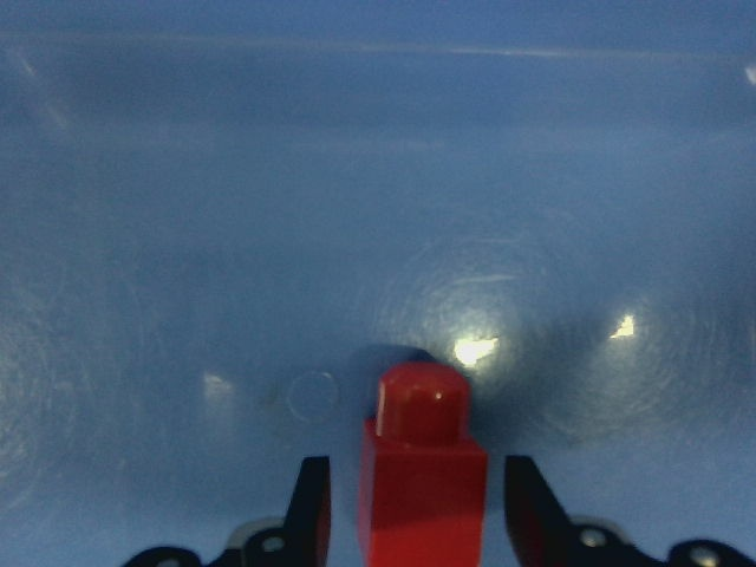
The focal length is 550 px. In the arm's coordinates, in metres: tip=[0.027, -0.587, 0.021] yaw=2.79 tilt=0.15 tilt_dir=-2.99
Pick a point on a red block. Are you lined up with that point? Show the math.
Red block: pixel (423, 473)
Where the gripper would land: (423, 482)
Error right in the image ≈ -0.003 m
Error up in the image ≈ 0.009 m
Image right, in the arm's axes = (cos(yaw), sin(yaw)) = (cos(2.79), sin(2.79)) = (-0.939, 0.344)
Image up, in the arm's axes = (-sin(yaw), cos(yaw)) = (-0.344, -0.939)
Move = error right · image right + error up · image up = -0.003 · (-0.939, 0.344) + 0.009 · (-0.344, -0.939) = (0.000, -0.009) m
New position = tip + move = (0.027, -0.587) + (0.000, -0.009) = (0.027, -0.596) m
Length of the move = √(0.000² + (-0.009)²) = 0.009 m
Lined up (within 0.02 m)? 0.009 < 0.02, so yes
